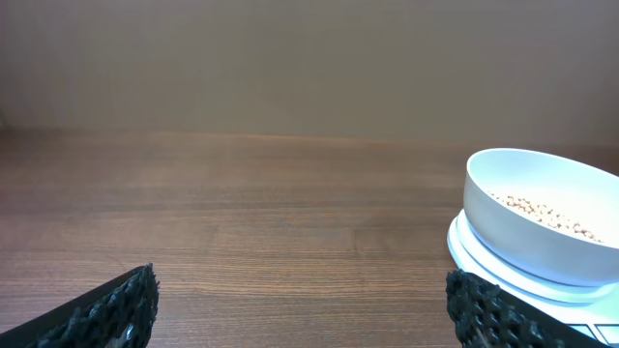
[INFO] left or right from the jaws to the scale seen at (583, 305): Right.
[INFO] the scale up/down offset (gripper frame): 0.151 m down.
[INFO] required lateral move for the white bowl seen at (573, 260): Right.
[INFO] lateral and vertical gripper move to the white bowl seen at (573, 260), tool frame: 0.203 m right and 0.093 m down.
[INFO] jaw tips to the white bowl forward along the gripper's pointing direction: 0.116 m.
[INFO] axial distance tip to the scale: 0.124 m.
